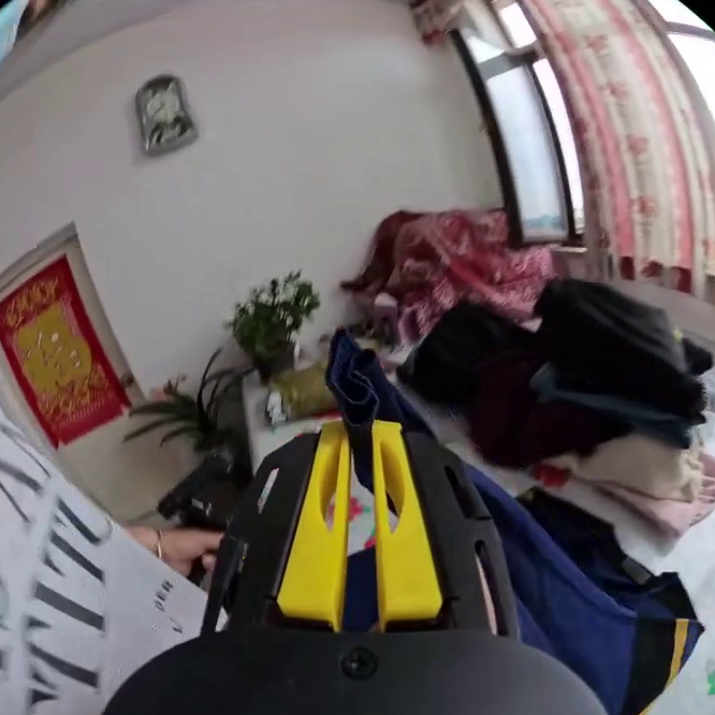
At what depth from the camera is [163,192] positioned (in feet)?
5.018

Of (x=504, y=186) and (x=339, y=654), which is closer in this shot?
(x=339, y=654)

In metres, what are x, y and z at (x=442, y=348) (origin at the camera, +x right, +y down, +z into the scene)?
(0.279, -0.036, 0.979)

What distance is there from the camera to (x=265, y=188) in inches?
69.84

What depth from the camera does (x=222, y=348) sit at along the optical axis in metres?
1.919

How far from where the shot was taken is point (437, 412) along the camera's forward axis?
103.3 cm

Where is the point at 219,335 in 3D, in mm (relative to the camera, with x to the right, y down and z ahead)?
(-908, -174, 1896)

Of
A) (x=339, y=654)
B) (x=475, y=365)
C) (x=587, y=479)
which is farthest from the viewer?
(x=475, y=365)

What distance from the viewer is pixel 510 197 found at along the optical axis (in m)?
1.737

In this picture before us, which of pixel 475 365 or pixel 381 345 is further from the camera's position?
pixel 381 345

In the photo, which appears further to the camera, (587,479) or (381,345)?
(381,345)

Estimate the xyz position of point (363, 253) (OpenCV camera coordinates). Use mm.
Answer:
(43, -737, 2116)

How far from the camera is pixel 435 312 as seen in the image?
165.6 centimetres

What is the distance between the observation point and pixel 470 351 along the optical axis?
929 mm

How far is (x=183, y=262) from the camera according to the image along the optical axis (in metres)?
1.702

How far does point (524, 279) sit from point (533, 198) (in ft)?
2.215

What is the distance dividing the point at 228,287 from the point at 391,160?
4.773ft

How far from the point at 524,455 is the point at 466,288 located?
3.968 ft

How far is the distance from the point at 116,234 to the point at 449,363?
2.019 metres

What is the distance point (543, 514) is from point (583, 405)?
267 millimetres

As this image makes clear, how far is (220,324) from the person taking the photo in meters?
1.886

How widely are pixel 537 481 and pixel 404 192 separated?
2102mm

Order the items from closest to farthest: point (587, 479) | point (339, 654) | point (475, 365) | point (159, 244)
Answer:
point (339, 654)
point (587, 479)
point (475, 365)
point (159, 244)
